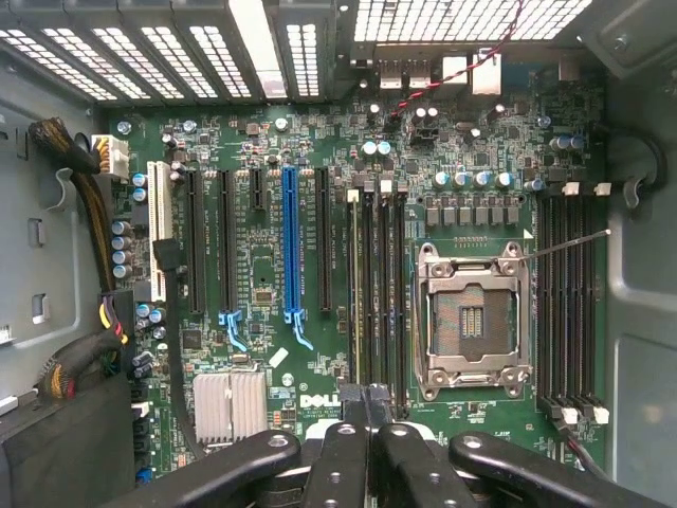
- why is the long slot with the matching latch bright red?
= it's not red, that long slot is blue.
- Estimate how far from the lens the motherboard at (266, 266) is. Report lengths in centimetres. Roughly is fine. Digits only.
= 27
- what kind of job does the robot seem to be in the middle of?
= assembling or servicing a computer
- Is point (105, 270) less than 63 cm from the camera?
= yes
- Check: the empty chip socket at (468, 319) nearer than 10 cm to camera?
= no
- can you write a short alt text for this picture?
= a black gripper reaches over a dell circuit board inside an open computer case.
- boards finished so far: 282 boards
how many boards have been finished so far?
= 282 boards have been finished so far.
